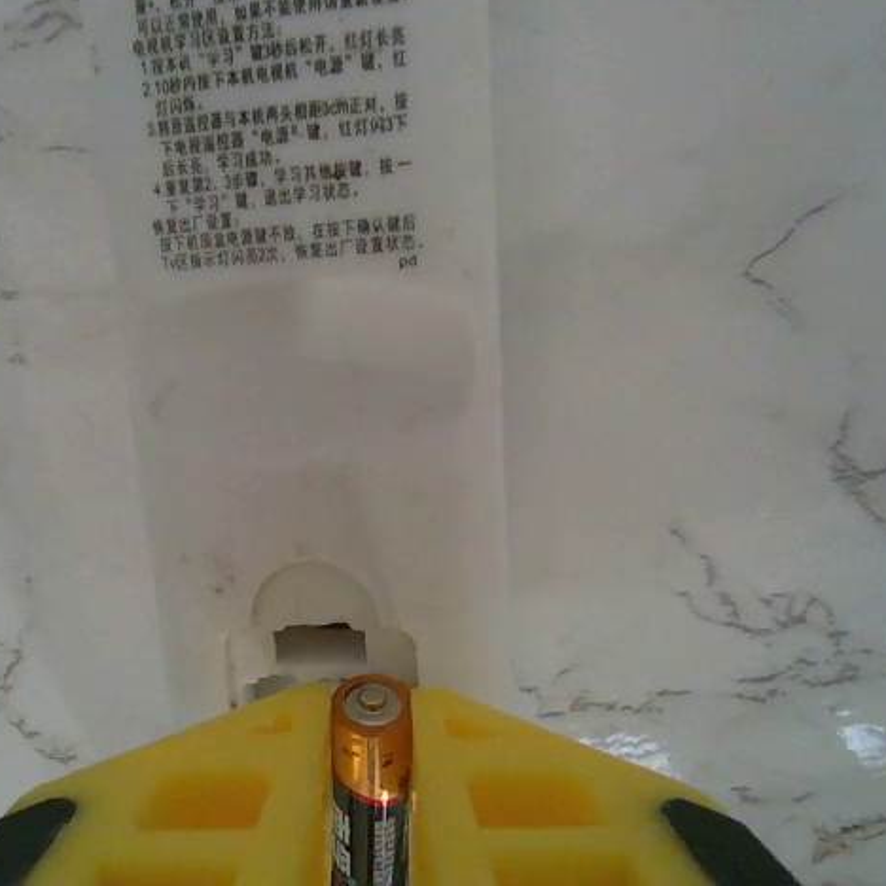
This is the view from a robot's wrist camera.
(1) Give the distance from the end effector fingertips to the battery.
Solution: 0.9 cm, roughly.
